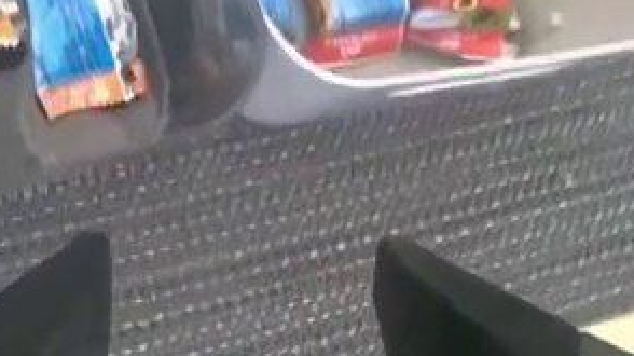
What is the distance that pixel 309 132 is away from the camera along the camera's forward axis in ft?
0.817

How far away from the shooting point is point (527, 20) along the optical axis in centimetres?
27.6

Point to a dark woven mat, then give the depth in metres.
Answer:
(352, 240), 0.249 metres

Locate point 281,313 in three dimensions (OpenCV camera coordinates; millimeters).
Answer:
(-13, 45, 236)

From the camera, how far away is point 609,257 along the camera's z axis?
28.5cm

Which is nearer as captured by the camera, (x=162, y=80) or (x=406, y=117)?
(x=162, y=80)

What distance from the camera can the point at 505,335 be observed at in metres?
0.079

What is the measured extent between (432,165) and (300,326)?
0.251 ft

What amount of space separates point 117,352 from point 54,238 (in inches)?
1.64

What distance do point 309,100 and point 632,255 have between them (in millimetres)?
159

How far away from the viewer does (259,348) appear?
0.758 feet

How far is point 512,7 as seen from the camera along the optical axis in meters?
0.280

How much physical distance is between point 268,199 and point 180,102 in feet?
0.147

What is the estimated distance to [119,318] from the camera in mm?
216

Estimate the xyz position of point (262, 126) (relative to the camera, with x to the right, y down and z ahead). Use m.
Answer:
(-0.020, -0.018, 0.242)

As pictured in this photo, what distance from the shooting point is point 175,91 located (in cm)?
23.1

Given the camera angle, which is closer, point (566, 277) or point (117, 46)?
point (117, 46)

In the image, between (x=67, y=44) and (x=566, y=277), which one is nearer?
(x=67, y=44)
